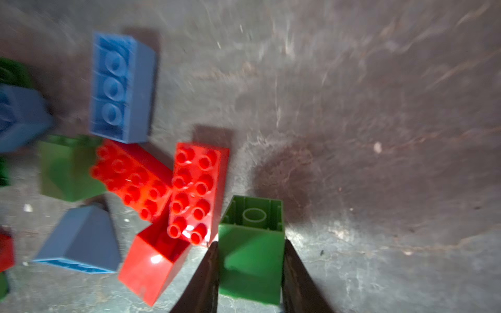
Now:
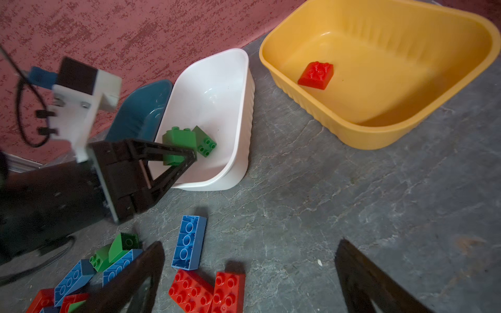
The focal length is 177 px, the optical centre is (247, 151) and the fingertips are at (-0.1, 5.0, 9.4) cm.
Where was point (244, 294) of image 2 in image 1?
[230, 176]
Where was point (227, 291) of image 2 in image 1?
[197, 174]
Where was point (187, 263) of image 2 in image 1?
[121, 130]
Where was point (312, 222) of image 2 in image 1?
[388, 76]
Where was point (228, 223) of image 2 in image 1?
[205, 60]
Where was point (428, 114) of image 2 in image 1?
out of view
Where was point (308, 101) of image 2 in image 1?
out of view
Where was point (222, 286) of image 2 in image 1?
[189, 165]
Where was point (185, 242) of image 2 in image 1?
[110, 92]
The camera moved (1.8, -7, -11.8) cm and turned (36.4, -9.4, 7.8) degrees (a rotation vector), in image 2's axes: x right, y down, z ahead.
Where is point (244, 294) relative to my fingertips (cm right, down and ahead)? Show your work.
In image 1: (230, 176)
Lens distortion: small, but non-square pixels can throw off triangulation
Depth by eye ≈ 21.5 cm
Right of the camera ≈ -0.4 cm
Down from the camera ≈ 16.3 cm
From the fingertips = (right, down, depth) - fingertips = (-0.4, 16.3, 21.5) - (-0.1, 5.0, 9.4) = (-0.3, 11.3, 12.1) cm
Would closing now pinch that exact spot? no
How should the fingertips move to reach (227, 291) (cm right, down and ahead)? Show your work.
In image 1: (197, 174)
Lens distortion: small, but non-square pixels can throw off triangulation
Depth by eye ≈ 20.7 cm
Right of the camera ≈ -2.4 cm
Down from the camera ≈ 15.4 cm
From the fingertips = (right, down, depth) - fingertips = (-2.4, 15.4, 20.7) - (-0.1, 5.0, 9.4) = (-2.3, 10.4, 11.3) cm
Would closing now pinch that exact spot? no
